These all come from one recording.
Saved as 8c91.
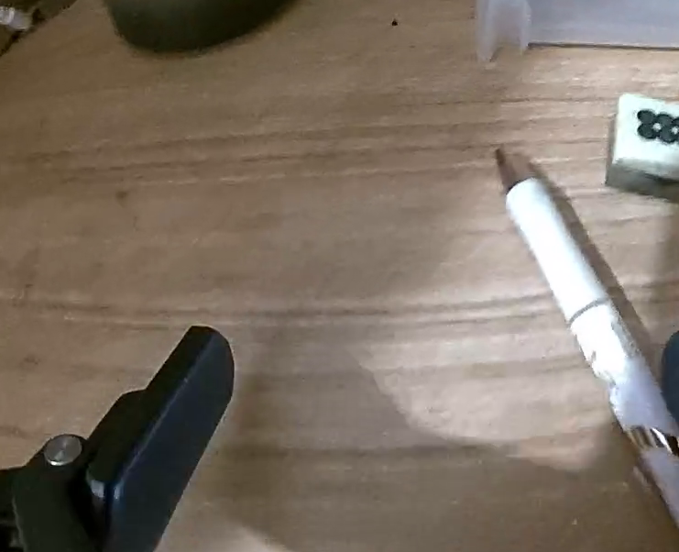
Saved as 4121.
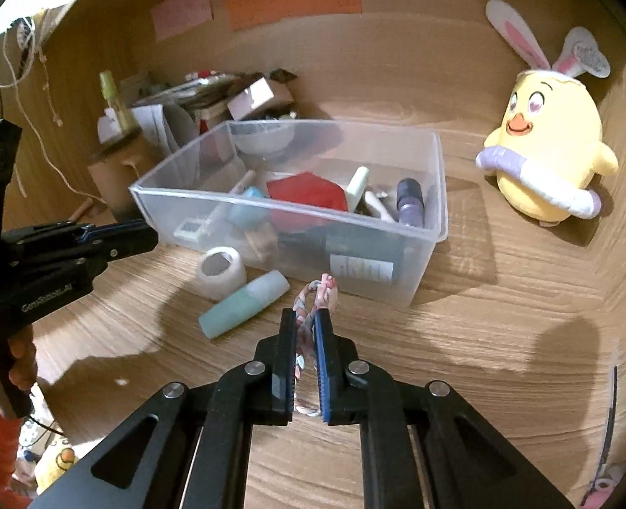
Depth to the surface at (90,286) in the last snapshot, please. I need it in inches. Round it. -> Looks like 4 inches.
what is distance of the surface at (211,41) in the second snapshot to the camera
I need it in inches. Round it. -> 12 inches.
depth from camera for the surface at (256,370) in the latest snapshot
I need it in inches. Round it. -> Roughly 3 inches from the viewpoint.
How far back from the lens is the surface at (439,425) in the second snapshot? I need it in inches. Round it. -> About 2 inches.
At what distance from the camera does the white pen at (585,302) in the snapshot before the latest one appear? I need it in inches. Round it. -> Roughly 5 inches.
